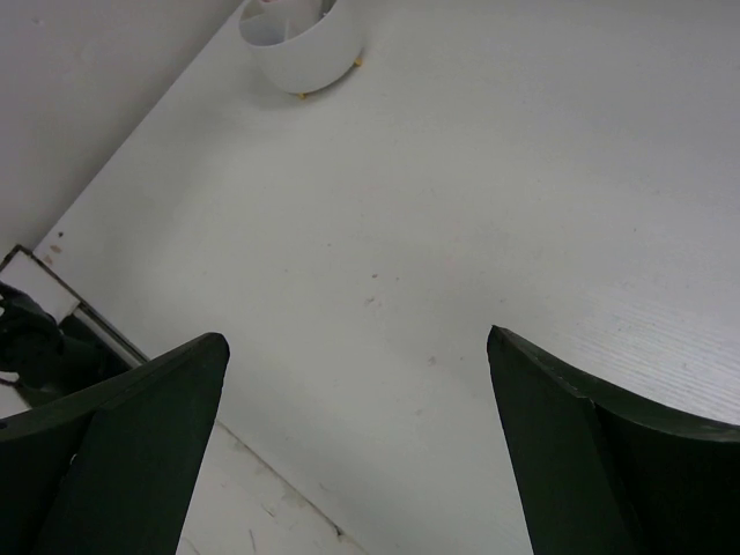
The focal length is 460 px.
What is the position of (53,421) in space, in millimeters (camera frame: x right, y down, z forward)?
(-55, 24, 77)

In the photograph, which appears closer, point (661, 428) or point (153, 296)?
point (661, 428)

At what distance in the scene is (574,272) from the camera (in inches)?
15.70

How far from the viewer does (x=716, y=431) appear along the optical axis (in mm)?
65

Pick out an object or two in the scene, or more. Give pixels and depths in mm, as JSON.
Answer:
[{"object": "tub", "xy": [303, 47], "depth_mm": 536}]

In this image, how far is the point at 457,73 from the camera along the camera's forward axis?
54.6 cm

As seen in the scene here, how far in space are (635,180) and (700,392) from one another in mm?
193

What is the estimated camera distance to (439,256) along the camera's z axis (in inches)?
17.72

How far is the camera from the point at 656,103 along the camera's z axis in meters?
0.441

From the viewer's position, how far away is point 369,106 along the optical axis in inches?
22.52

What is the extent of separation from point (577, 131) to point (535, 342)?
227mm

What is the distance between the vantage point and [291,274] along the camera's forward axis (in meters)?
0.502

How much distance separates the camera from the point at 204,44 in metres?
0.798

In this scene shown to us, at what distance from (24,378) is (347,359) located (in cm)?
32.1

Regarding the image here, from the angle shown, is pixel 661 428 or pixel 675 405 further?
pixel 675 405

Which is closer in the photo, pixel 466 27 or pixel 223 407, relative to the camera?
pixel 223 407

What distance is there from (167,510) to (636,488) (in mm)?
99

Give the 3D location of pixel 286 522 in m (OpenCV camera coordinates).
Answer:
(-0.074, 0.208, 0.390)
